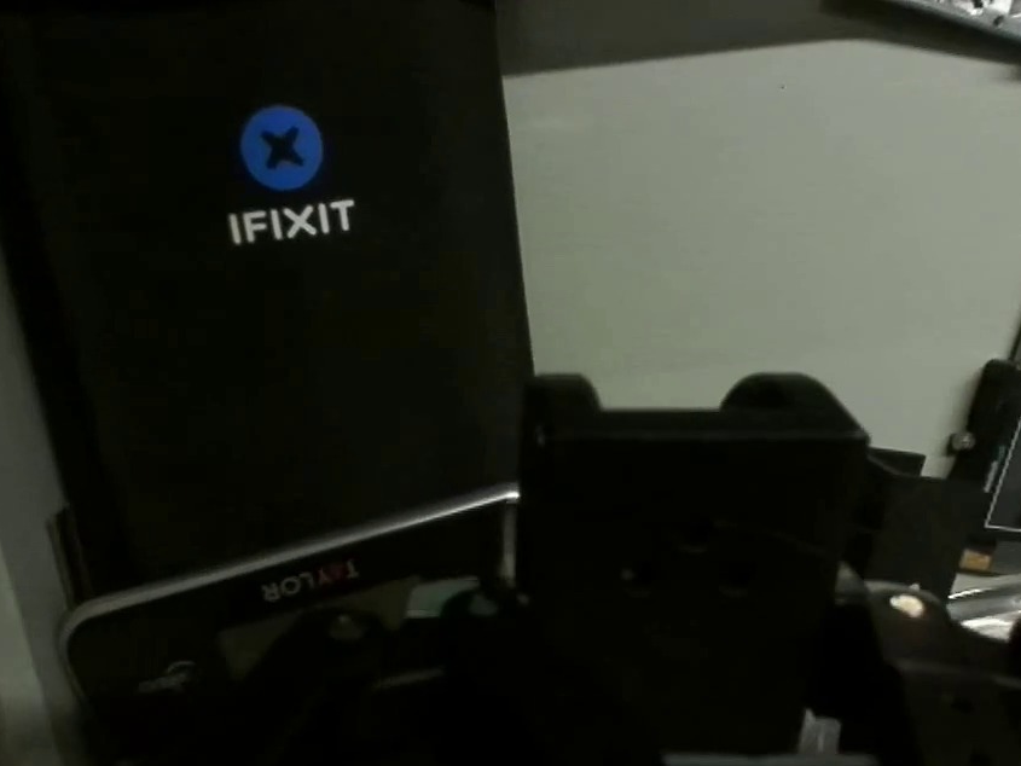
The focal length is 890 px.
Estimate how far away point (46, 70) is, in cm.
22.3
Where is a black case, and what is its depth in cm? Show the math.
Position in the image: (280, 378)
Edges: (20, 301), (517, 247)
Apparent size = √((517 - 20)² + (301 - 247)²) = 500 px
Real size ≈ 14.4 cm
Depth = focal length · real size / apparent size = 890 · 14.4 / 500 = 25.6 cm
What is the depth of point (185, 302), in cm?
24.5
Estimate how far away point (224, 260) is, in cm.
24.3
